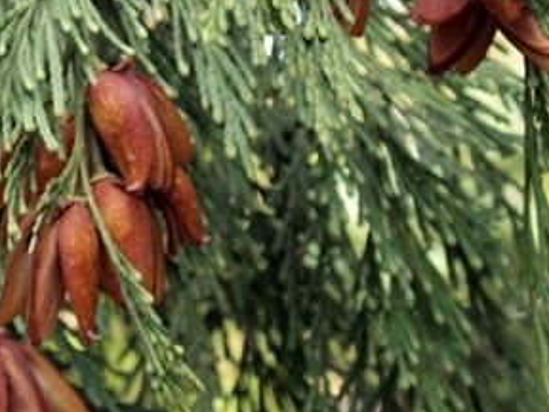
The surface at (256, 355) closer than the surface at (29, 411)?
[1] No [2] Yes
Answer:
1
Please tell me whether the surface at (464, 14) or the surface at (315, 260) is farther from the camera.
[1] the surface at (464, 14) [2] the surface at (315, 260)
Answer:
2
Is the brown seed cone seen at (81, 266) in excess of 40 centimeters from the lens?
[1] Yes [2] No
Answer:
2
